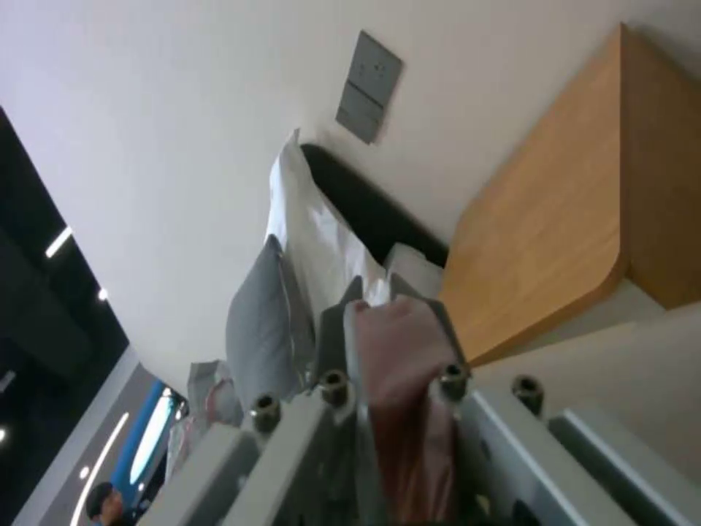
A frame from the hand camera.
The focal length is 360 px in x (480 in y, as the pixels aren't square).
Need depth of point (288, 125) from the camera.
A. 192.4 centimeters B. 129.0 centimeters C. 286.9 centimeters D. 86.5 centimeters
D.
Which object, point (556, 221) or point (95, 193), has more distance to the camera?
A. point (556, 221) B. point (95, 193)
B.
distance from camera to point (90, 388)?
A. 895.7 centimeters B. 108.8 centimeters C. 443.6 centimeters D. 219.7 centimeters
C.
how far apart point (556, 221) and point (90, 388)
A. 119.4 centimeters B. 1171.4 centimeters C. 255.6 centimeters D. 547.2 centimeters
D.
